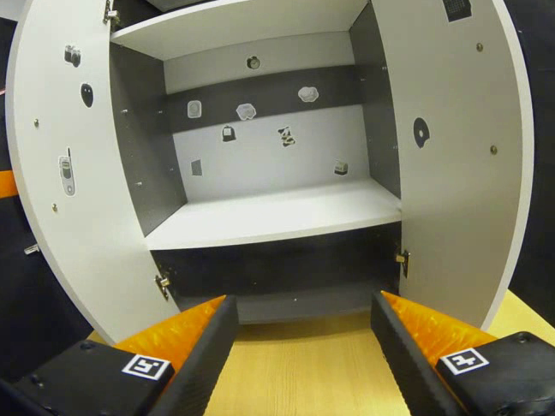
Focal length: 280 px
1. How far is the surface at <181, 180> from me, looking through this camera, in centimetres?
69.0 centimetres
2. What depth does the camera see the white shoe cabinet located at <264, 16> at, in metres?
0.421 metres
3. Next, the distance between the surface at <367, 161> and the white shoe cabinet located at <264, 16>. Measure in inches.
18.3 inches
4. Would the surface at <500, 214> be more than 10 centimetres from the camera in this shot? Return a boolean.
true
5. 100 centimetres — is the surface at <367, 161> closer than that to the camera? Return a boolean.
true
